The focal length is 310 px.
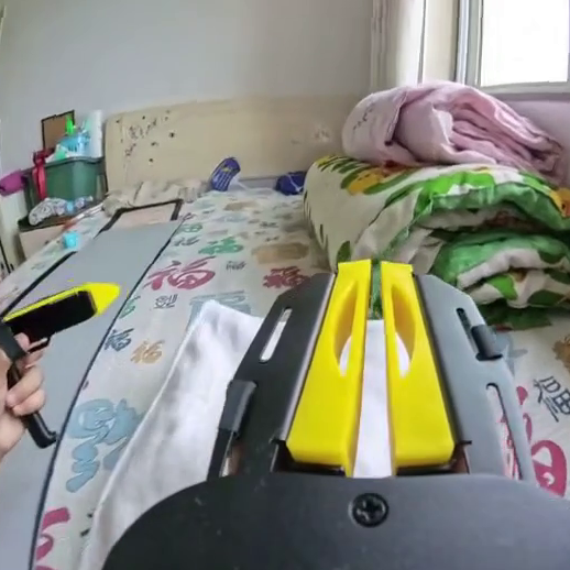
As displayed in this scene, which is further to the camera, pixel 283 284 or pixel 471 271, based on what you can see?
pixel 283 284

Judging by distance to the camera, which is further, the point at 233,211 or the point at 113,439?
the point at 233,211

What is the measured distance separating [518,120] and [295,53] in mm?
2320

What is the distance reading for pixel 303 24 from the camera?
213.6cm

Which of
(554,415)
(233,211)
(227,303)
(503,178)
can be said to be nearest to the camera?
(554,415)

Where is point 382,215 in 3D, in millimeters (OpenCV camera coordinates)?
(193, -142, 599)

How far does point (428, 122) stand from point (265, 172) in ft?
6.951

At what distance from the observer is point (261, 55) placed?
7.418ft

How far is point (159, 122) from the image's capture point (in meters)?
2.450

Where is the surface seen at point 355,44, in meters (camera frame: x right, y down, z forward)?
(0.488, -2.097, 2.204)

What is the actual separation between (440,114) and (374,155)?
298 mm

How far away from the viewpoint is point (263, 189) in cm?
240.4

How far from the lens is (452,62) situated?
5.122 ft

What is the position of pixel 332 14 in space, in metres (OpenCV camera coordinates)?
(0.249, -2.318, 2.087)

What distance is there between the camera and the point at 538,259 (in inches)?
21.81

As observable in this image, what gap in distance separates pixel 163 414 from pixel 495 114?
0.905m

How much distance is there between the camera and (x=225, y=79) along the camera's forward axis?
7.682 ft

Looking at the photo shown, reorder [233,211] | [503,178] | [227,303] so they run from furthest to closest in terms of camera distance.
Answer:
1. [233,211]
2. [227,303]
3. [503,178]

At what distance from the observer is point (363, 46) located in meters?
2.211

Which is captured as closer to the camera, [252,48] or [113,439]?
[113,439]

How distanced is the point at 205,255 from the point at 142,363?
0.617 m

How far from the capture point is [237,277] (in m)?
1.036

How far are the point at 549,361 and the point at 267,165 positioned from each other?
8.196ft
